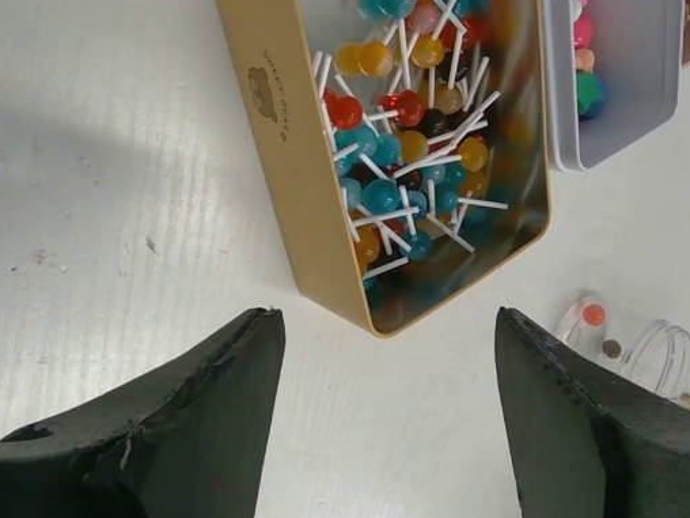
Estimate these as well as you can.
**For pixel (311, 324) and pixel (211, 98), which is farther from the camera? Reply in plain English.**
Pixel (311, 324) is further.

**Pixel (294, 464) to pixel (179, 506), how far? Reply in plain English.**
Best guess: 0.210 meters.

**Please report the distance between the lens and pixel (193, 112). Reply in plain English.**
Estimated at 0.212 meters.

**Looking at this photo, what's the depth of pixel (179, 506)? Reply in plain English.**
The depth is 0.083 meters.

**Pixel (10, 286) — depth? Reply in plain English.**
0.193 meters or so.

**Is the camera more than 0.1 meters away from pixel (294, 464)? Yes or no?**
yes

